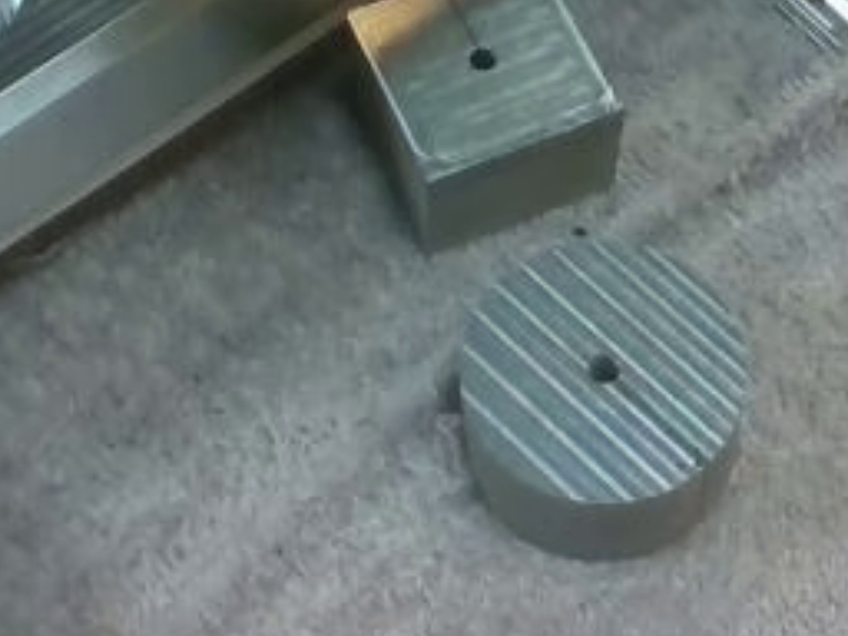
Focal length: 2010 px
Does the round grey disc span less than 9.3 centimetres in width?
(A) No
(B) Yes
B

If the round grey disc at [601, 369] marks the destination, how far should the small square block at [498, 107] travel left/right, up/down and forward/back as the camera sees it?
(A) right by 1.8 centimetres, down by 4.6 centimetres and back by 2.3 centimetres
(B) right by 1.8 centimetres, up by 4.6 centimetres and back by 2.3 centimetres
A

